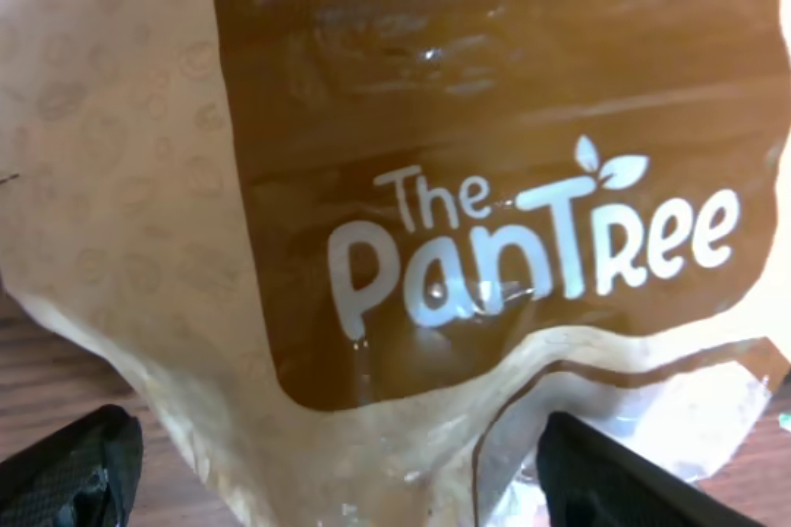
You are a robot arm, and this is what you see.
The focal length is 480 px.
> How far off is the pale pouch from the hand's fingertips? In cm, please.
7.7
